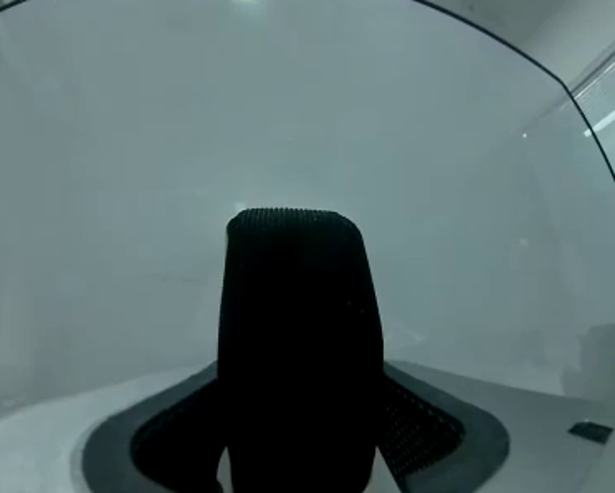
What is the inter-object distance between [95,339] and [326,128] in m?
0.159

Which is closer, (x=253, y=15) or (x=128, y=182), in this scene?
(x=128, y=182)

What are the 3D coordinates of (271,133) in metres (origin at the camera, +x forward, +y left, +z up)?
(0.129, 0.019, 0.062)

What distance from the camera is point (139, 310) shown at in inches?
3.56

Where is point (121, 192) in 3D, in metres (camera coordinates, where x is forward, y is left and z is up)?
(0.102, 0.089, 0.026)

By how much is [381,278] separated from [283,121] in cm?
10.1

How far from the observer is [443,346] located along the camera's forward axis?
0.378 ft

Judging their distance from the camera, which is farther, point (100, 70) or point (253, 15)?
point (253, 15)

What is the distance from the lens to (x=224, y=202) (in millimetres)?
112

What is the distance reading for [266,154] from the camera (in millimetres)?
124

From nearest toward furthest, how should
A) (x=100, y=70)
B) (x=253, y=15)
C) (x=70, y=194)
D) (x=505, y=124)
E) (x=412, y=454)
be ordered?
1. (x=412, y=454)
2. (x=70, y=194)
3. (x=100, y=70)
4. (x=253, y=15)
5. (x=505, y=124)

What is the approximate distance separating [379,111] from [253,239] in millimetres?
125

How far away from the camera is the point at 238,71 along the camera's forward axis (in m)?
0.139

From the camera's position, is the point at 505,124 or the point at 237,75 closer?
the point at 237,75

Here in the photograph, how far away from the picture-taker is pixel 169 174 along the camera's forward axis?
0.110 meters

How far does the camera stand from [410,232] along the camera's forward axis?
13.0cm

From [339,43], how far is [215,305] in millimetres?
216

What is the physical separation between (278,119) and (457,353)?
6.34 inches

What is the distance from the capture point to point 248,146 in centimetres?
12.3

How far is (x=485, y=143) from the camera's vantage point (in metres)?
0.175

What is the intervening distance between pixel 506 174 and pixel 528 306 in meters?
0.106

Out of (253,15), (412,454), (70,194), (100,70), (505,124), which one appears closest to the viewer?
(412,454)

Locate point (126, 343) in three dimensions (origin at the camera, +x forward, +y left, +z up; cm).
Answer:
(8.5, 7.4, -4.0)
